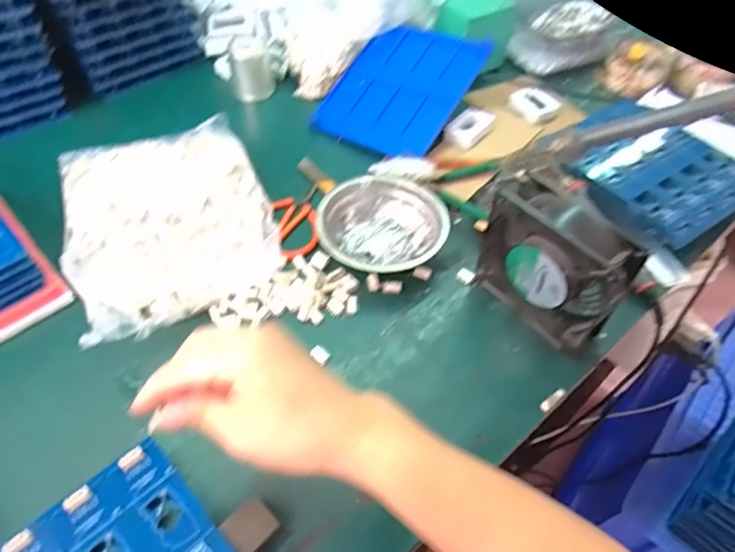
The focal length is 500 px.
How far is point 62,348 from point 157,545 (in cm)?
20.2

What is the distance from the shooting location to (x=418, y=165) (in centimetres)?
56.3

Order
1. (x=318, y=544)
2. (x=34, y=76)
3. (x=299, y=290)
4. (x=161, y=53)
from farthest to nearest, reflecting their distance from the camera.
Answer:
1. (x=161, y=53)
2. (x=34, y=76)
3. (x=299, y=290)
4. (x=318, y=544)

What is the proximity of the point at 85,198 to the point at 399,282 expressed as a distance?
33.3cm

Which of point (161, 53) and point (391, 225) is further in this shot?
point (161, 53)

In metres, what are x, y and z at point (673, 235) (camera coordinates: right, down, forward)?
(0.314, -0.042, 0.514)

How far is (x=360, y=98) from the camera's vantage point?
66.3cm

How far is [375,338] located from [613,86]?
568mm

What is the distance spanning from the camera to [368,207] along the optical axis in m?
0.547

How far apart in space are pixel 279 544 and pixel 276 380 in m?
0.159

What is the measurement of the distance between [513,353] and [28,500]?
0.401 m

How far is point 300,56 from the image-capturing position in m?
0.695

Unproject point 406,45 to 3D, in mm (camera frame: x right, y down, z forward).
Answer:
(53, -315, 684)

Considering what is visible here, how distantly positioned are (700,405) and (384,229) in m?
0.583

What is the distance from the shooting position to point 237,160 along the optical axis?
54.9 cm

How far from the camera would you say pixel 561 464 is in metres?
1.189

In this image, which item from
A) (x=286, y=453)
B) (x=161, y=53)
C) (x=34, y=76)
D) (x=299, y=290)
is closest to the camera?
(x=286, y=453)

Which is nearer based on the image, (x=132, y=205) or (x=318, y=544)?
(x=318, y=544)

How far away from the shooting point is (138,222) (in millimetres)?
511

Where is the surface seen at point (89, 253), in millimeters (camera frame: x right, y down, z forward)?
(-263, -22, 472)

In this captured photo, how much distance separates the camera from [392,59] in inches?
26.82

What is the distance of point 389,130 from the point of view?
629mm

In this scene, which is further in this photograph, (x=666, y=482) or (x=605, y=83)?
(x=605, y=83)
